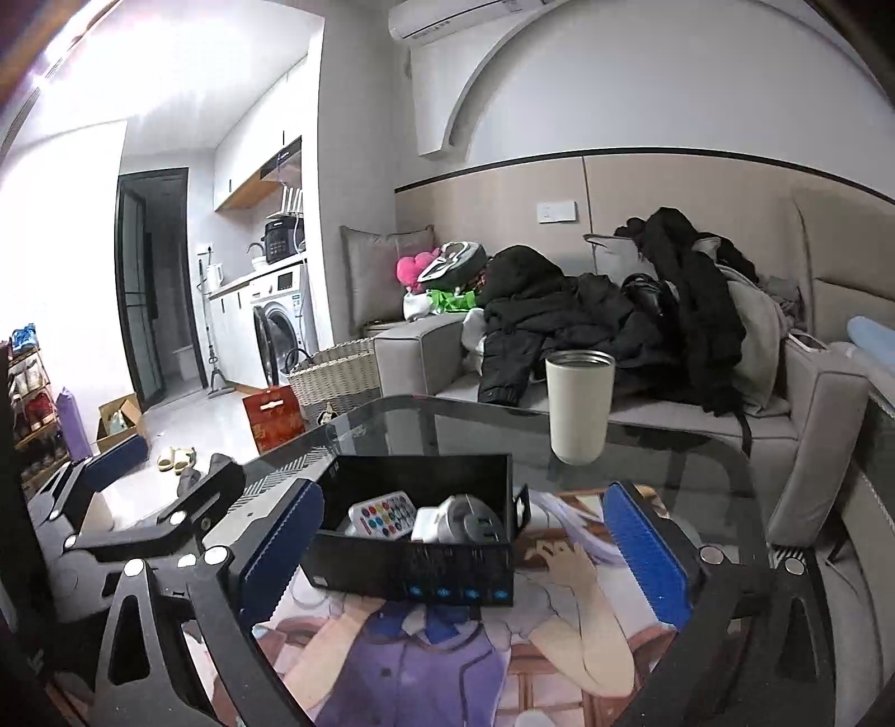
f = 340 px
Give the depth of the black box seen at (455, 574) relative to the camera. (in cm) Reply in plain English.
The distance from the camera to the black box seen at (455, 574) is 21.3 cm.
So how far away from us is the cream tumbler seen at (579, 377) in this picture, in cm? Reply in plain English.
From where the picture was taken, the cream tumbler seen at (579, 377) is about 36.1 cm away.
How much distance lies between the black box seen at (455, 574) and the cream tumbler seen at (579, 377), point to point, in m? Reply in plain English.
The real-world distance between the black box seen at (455, 574) and the cream tumbler seen at (579, 377) is approximately 0.243 m.
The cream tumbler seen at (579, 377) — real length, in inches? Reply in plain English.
The actual length of the cream tumbler seen at (579, 377) is close to 5.7 in.
